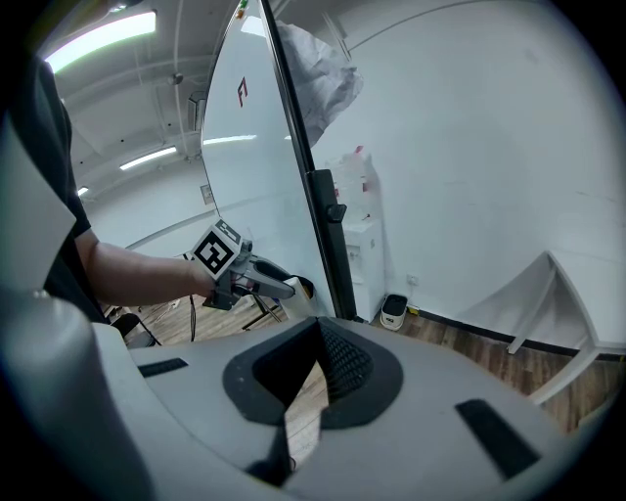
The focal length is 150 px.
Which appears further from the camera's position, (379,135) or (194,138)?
(194,138)

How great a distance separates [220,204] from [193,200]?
390.1 centimetres

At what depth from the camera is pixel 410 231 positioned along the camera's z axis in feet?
2.986

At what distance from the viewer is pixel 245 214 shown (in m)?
0.485

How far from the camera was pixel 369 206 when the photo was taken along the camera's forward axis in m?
1.031

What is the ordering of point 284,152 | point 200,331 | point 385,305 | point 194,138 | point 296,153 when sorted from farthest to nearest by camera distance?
1. point 194,138
2. point 200,331
3. point 385,305
4. point 284,152
5. point 296,153

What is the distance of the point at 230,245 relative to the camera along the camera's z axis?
8.32 inches

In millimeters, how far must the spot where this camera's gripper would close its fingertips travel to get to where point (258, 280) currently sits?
167

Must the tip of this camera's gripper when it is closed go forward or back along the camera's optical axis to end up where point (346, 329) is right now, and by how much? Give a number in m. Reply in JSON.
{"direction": "back", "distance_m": 0.018}

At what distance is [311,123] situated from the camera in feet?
0.598

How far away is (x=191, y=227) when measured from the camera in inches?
136.19

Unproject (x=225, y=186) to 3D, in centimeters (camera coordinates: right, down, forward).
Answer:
(-41.2, -27.9, 58.6)

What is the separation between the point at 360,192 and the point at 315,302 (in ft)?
2.808

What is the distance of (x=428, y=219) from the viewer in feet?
2.586

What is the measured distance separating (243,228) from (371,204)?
0.889m

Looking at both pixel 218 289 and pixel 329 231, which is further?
pixel 218 289

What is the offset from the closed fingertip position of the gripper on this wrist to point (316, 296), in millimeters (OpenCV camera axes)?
(9, 56, 214)

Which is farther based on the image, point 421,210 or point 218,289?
point 421,210

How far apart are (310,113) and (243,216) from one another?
45.3 cm

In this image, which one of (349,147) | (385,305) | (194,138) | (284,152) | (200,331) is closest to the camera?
(284,152)

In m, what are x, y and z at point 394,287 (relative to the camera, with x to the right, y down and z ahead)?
(0.690, 0.348, 1.180)

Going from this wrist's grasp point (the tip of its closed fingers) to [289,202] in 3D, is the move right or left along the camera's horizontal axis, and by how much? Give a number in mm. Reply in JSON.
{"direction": "left", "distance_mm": 40}

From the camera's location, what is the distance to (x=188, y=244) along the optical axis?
3.466 metres

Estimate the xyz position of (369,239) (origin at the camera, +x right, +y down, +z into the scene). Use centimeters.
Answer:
(37.2, -5.7, 99.2)

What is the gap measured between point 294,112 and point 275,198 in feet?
0.527

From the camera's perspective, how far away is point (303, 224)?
9.76 inches

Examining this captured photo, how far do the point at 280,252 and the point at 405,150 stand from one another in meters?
0.938
